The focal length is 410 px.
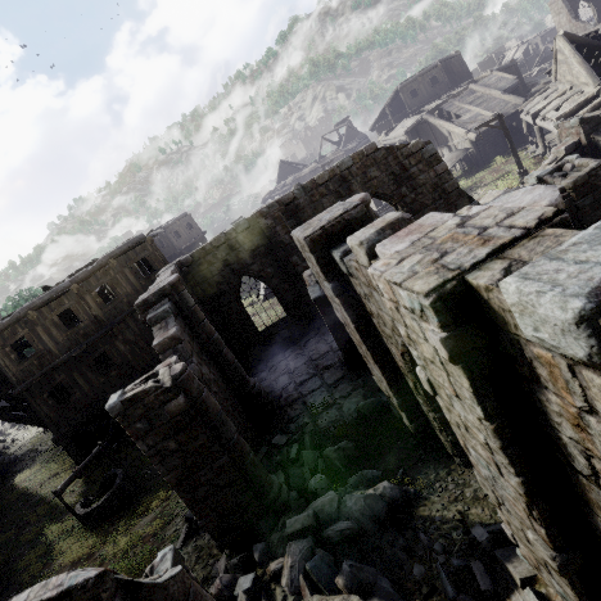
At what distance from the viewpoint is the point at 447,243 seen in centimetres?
396

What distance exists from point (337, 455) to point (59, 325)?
15229mm

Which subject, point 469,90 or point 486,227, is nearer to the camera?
point 486,227

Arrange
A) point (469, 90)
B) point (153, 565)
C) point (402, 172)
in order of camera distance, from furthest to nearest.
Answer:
point (469, 90) → point (402, 172) → point (153, 565)

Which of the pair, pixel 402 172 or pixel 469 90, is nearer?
pixel 402 172

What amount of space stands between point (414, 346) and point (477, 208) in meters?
1.55

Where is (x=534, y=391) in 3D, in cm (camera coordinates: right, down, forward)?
(181, 70, 343)

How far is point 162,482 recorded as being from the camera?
587 inches

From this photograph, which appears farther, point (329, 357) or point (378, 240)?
point (329, 357)

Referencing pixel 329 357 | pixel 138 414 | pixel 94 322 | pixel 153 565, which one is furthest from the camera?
pixel 94 322

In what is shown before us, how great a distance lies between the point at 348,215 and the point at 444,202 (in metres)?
12.9

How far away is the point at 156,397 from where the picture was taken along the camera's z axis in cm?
794

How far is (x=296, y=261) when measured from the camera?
17.8 meters

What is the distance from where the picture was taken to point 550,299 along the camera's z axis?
2.44m

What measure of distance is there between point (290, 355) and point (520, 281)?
15.9 metres

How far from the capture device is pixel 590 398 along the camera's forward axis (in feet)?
9.13

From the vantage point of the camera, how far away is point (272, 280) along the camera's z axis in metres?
18.4

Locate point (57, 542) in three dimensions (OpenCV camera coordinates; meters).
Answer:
(-8.39, 8.31, 13.60)

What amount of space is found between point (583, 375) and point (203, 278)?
16.3 meters

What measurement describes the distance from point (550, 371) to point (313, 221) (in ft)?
20.0

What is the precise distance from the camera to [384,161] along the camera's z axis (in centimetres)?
1809

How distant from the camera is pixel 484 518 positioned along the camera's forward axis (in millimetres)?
7290

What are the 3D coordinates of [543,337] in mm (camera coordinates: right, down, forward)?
(1500, 222, 2737)
